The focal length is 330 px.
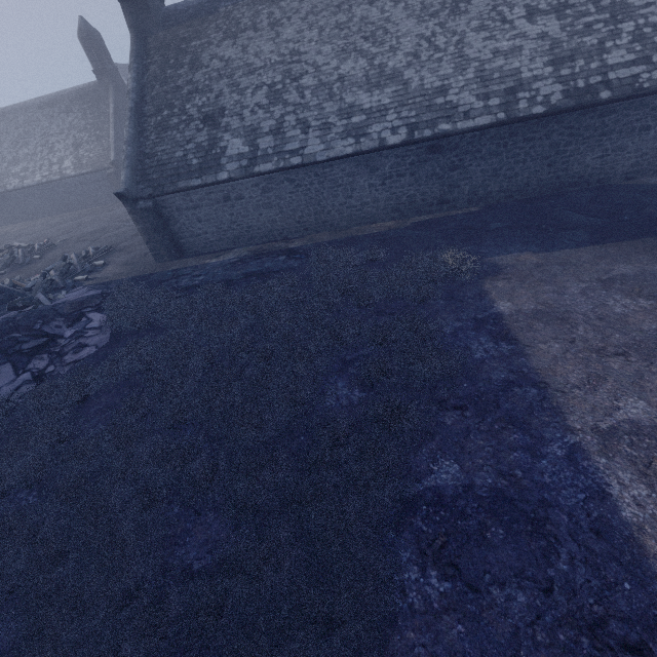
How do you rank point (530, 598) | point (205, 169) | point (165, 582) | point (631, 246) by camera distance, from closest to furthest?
point (530, 598)
point (165, 582)
point (631, 246)
point (205, 169)

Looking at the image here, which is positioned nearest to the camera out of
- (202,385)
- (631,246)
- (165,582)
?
(165,582)

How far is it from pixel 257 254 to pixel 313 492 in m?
10.8

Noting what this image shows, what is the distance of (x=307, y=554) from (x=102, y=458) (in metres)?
4.57

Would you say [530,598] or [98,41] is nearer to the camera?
[530,598]

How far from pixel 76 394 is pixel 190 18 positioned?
54.7 feet

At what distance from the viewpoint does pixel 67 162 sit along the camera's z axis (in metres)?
29.4

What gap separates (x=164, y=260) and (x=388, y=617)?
15.6 meters

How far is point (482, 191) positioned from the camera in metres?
12.9

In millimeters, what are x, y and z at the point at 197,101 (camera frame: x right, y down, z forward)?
(-5516, -9582, 13844)

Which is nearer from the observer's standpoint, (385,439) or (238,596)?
(238,596)

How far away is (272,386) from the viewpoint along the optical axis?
6973 millimetres

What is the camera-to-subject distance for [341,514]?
473 cm

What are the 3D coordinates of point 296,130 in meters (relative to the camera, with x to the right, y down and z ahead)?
(-1.26, -7.67, 12.76)

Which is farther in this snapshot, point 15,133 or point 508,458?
point 15,133

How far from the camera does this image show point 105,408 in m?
7.27

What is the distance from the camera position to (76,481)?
615 cm

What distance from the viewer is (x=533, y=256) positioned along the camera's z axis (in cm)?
957

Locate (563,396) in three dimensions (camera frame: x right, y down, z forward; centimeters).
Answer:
(416, 121, 583)

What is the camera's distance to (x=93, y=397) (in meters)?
8.08

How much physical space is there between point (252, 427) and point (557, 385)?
18.8 feet

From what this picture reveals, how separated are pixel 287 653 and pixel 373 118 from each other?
567 inches

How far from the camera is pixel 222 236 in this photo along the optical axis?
14742 mm
